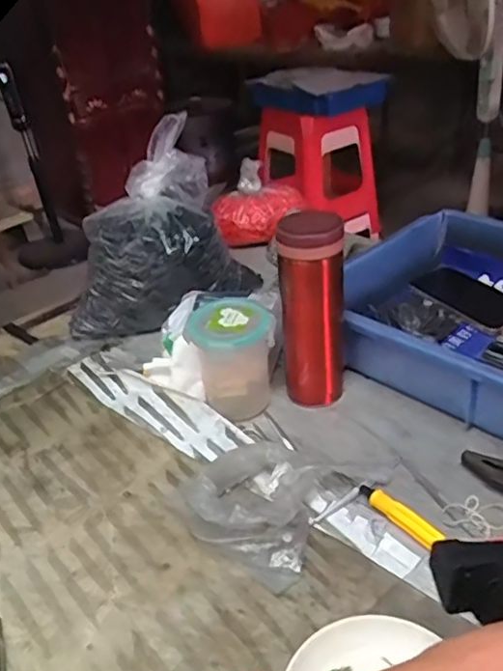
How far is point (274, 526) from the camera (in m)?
0.511
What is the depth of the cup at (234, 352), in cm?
60.9
